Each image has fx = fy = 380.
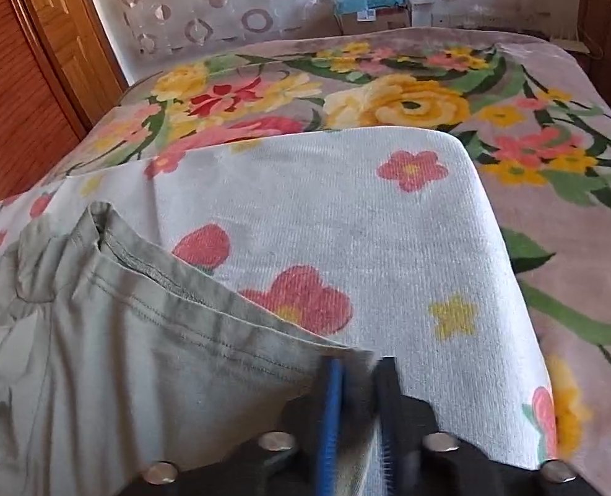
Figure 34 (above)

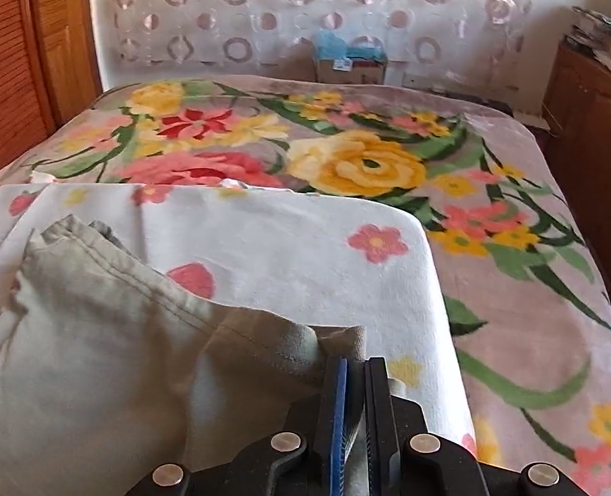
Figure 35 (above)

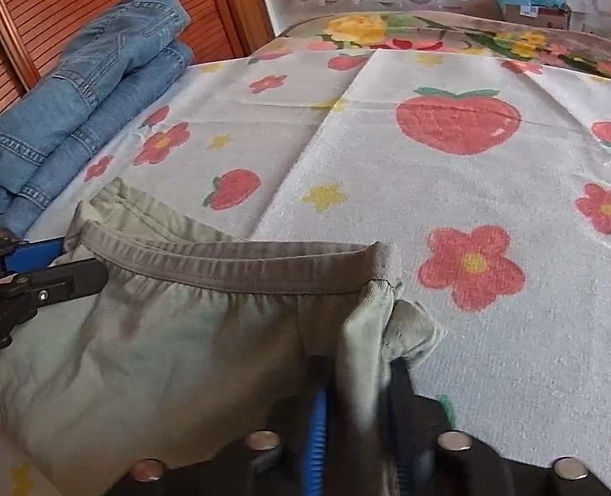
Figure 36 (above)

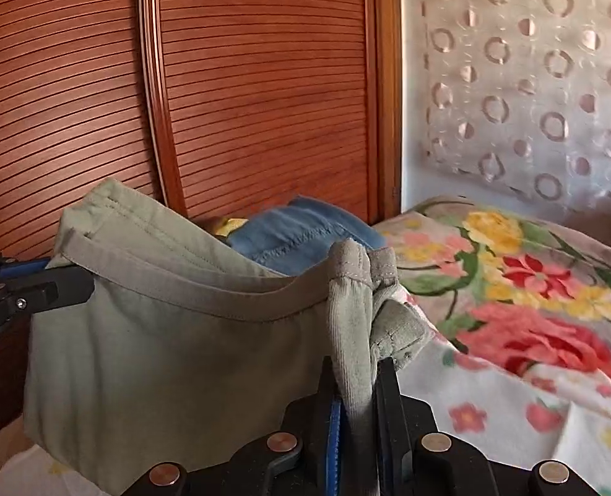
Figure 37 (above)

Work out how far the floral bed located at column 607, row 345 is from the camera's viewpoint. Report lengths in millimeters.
642 mm

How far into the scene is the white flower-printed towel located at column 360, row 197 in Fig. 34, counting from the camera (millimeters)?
186 mm

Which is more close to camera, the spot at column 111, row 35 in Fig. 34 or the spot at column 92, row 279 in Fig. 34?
the spot at column 92, row 279 in Fig. 34

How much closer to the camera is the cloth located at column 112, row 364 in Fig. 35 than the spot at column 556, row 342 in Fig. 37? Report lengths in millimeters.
516 mm

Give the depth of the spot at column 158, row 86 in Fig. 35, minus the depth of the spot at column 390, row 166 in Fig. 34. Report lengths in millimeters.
949 mm

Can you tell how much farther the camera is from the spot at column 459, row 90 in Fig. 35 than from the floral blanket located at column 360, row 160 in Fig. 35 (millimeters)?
912 mm

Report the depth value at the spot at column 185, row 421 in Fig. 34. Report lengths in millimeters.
130 mm

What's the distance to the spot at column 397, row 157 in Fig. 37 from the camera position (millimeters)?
2151 mm

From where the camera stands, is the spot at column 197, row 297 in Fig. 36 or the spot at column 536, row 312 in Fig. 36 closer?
the spot at column 536, row 312 in Fig. 36

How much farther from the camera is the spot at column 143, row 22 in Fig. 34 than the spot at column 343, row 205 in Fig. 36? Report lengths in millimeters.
1505 mm

